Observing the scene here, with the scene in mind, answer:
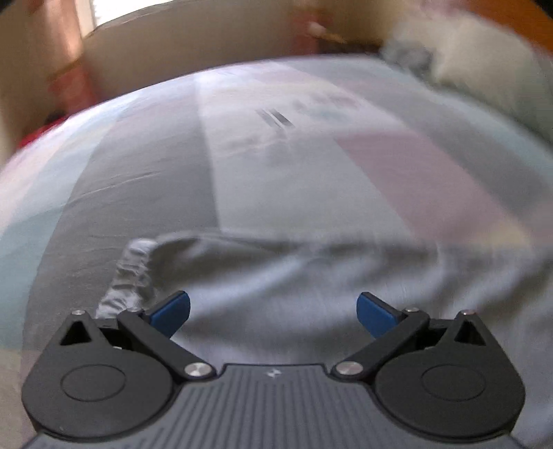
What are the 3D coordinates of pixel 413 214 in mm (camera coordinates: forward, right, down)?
(235, 141, -20)

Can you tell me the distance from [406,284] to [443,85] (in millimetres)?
794

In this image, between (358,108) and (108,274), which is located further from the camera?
(358,108)

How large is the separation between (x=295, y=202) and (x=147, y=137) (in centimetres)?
32.2

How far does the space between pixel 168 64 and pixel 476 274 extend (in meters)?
1.909

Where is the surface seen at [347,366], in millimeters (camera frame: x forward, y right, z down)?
(61, 20, 36)

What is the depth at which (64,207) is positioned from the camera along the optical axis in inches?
11.22

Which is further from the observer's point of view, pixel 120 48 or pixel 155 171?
pixel 120 48

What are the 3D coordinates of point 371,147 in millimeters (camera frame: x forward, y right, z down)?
(323, 132, -119)

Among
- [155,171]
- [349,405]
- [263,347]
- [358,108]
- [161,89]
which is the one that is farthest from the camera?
[161,89]

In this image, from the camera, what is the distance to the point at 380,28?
1.213 metres

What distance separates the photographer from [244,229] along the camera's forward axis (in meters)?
0.232

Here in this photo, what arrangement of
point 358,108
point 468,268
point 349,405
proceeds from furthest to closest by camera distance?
point 358,108, point 468,268, point 349,405

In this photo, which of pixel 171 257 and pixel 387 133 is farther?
pixel 387 133

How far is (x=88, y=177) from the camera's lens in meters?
0.333

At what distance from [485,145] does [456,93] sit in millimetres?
394

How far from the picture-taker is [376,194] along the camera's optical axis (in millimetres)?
256

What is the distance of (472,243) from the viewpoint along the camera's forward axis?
8.07 inches

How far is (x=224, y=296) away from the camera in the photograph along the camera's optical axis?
188mm

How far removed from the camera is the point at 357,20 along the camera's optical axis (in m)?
1.325

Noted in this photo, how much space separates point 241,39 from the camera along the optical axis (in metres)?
1.385

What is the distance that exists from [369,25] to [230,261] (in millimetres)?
1962

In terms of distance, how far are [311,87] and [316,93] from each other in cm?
5.5
